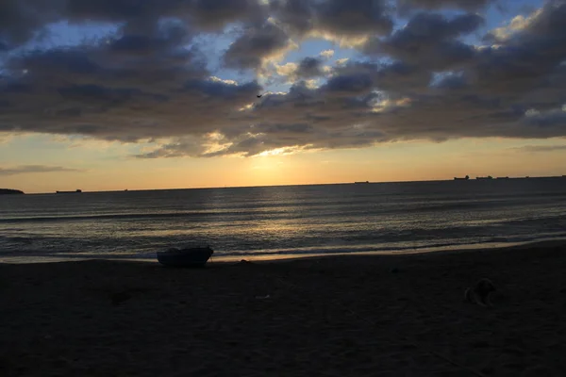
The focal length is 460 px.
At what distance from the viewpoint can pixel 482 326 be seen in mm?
8758

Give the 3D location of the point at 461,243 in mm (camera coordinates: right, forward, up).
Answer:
(10602, 27469, -3273)

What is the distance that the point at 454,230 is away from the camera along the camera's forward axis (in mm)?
35375

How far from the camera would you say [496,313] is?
972 centimetres

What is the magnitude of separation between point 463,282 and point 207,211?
6500 centimetres

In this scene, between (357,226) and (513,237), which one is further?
(357,226)

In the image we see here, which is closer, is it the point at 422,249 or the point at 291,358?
the point at 291,358

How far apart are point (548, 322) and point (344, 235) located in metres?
25.7

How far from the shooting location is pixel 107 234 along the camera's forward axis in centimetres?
4141

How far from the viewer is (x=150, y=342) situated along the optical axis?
8367 millimetres

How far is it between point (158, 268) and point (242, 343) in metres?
11.8

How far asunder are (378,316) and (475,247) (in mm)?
17764

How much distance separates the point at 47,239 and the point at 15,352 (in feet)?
108

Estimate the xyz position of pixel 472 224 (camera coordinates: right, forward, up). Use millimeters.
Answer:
(16079, 39375, -3087)

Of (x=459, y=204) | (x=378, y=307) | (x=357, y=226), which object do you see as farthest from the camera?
(x=459, y=204)

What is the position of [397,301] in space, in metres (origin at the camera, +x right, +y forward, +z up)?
(2.80, 11.32, -2.76)

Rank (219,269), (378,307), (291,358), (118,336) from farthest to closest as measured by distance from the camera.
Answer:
(219,269) → (378,307) → (118,336) → (291,358)

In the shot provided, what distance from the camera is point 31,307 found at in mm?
11367

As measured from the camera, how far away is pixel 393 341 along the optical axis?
8008 millimetres

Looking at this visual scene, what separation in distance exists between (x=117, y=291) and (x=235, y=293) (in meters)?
3.32

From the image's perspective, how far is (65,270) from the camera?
1773 centimetres

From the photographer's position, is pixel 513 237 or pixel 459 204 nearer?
pixel 513 237

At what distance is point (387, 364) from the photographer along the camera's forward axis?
272 inches
